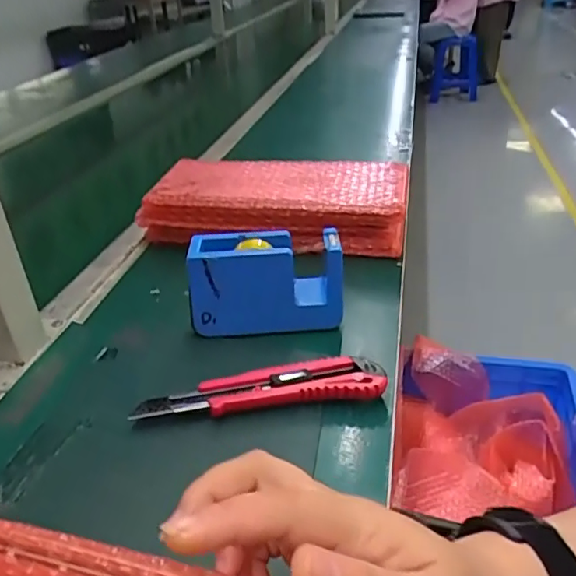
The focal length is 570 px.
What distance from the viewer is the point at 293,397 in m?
0.407

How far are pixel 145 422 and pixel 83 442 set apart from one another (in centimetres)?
4.3

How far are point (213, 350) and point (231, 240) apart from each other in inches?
3.81

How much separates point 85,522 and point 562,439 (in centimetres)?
77.6

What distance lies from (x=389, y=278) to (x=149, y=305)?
0.813 feet

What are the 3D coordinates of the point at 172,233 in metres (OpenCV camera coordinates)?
(-0.131, -0.061, 0.644)

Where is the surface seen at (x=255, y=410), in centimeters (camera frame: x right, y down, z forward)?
(-2.3, 8.7, 40.4)

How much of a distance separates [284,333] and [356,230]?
6.51 inches

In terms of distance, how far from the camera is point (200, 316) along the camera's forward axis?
1.588 feet

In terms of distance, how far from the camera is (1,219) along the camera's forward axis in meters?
0.436

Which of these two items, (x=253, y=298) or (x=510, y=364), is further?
(x=510, y=364)

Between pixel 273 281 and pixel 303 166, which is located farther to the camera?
pixel 303 166

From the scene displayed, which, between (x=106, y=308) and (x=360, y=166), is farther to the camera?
(x=360, y=166)

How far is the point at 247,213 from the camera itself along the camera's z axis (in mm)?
619

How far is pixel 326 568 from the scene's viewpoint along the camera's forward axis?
7.21 inches

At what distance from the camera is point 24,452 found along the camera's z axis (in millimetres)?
389

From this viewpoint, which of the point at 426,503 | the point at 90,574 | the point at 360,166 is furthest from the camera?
the point at 426,503

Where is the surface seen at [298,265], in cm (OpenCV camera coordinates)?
(1.0, -2.0, 52.1)

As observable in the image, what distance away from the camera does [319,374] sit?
42.1 centimetres

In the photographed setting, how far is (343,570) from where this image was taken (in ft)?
0.614

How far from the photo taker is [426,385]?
41.31 inches

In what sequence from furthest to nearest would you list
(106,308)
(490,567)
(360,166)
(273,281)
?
(360,166) > (106,308) > (273,281) > (490,567)

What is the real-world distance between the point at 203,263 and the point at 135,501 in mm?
190
